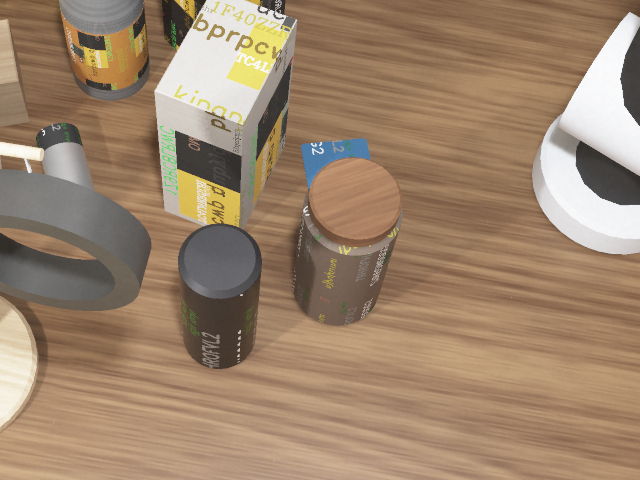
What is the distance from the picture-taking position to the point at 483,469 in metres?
0.809

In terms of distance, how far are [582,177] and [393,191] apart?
0.212 m

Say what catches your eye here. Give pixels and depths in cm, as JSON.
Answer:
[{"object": "battery", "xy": [64, 154], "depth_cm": 85.8}, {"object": "jar", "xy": [346, 240], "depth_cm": 72.5}]

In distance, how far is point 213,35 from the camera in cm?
75.6

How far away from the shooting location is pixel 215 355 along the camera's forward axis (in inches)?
31.42

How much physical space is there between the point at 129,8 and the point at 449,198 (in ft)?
0.942

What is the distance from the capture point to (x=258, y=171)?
0.845m

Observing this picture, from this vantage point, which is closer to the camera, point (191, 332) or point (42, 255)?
point (42, 255)

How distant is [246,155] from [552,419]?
0.294m

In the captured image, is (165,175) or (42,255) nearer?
(42,255)

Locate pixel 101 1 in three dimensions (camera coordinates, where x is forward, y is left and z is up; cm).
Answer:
(82.2, 15.8, 17.2)

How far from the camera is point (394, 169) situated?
0.914m

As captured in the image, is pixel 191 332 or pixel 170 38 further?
pixel 170 38

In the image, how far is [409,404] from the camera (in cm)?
82.6

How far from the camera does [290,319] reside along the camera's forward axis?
2.784 ft

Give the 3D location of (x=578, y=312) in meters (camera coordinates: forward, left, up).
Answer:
(0.870, -0.197, -0.055)

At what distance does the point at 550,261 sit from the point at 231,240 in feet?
0.943

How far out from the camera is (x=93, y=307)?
592mm
